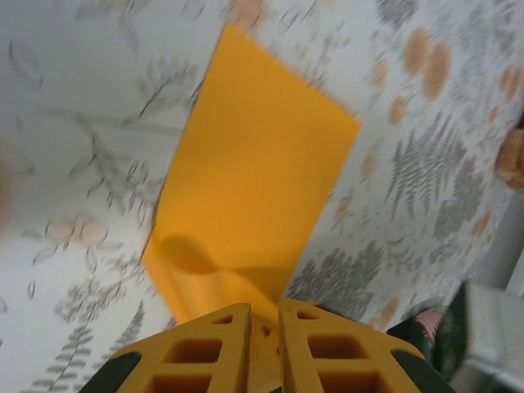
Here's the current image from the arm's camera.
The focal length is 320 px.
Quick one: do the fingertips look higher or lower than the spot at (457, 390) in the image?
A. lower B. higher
B. higher
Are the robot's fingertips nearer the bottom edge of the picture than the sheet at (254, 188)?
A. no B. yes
B. yes
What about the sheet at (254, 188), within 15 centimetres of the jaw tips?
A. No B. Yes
B. Yes
